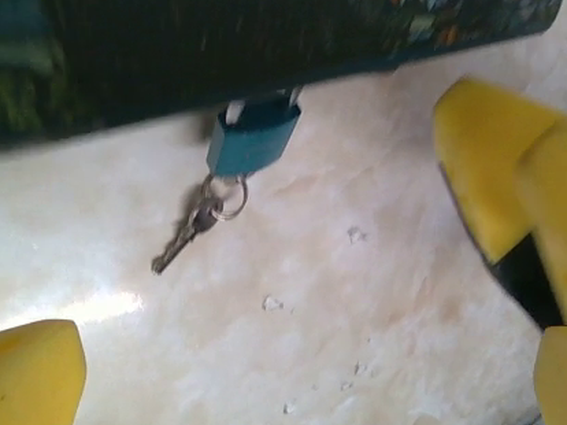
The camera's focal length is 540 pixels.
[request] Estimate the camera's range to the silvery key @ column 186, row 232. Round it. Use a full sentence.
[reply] The camera is separated from the silvery key @ column 186, row 232 by 17 centimetres.
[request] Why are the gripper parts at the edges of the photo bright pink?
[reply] They aren't pink; the gripper parts are yellow.
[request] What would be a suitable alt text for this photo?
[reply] A teal padlock with a key hanging from it, seen against a pale, marbled surface below a dark object.
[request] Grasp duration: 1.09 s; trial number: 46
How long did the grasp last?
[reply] 1.09 s
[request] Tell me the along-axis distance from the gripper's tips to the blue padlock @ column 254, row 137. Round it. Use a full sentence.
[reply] Along the tool axis, the blue padlock @ column 254, row 137 sits beyond the tool tip by 7 centimetres.
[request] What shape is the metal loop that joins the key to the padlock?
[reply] A round ring
